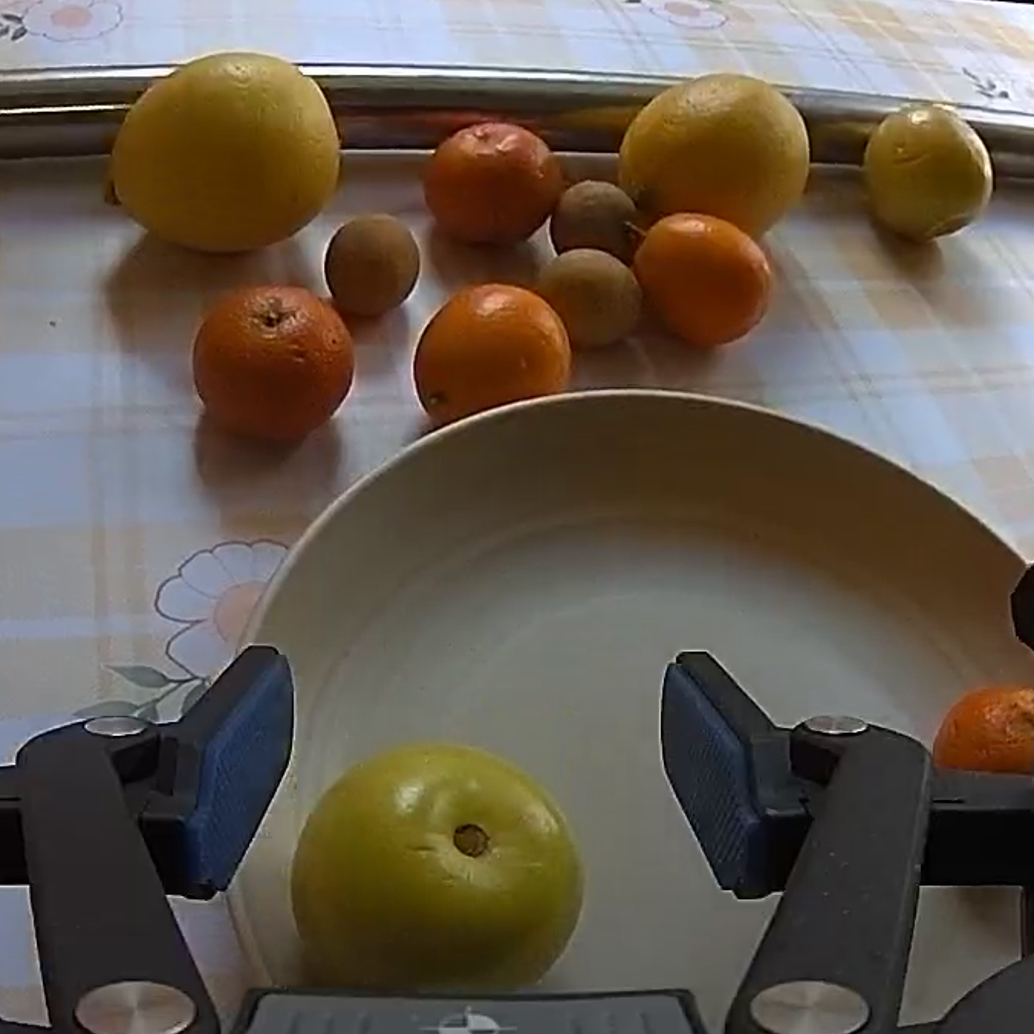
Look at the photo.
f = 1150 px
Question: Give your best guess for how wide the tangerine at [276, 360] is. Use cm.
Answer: 3.8 centimeters, roughly.

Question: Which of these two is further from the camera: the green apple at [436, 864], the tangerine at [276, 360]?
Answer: The tangerine is deeper.

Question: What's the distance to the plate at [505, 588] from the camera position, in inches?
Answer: It's roughly 9.9 inches from the lens.

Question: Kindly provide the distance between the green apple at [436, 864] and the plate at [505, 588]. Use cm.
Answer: Approximately 9.9 centimeters.

